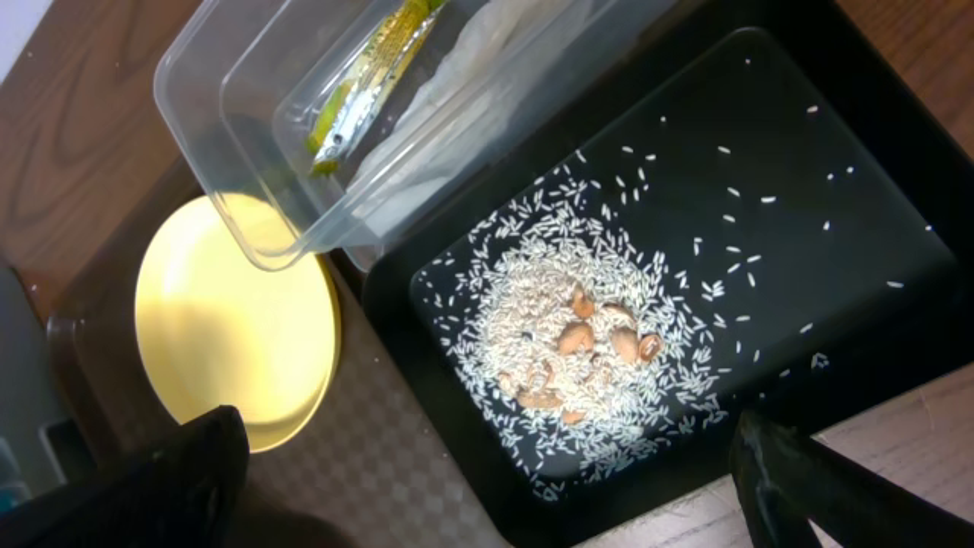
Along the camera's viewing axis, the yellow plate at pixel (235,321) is 36.9 cm out.
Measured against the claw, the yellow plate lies left.
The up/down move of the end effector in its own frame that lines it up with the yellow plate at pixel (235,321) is 11.6 cm down.
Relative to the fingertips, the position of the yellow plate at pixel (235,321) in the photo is higher.
